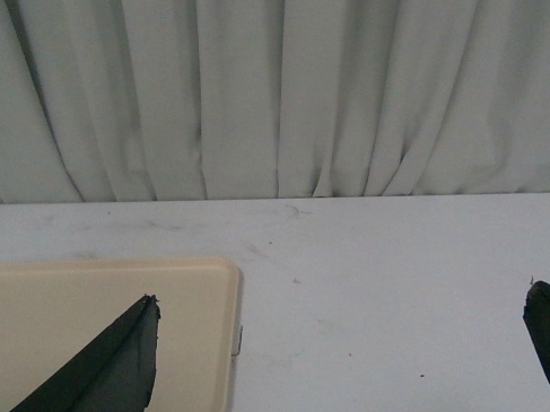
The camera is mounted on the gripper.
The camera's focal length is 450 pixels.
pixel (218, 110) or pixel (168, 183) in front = pixel (218, 110)
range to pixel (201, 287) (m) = 0.489
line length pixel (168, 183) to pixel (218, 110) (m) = 0.142
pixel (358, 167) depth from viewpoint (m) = 0.606
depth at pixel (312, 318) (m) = 0.450
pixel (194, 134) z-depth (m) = 0.569
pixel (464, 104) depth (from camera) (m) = 0.539
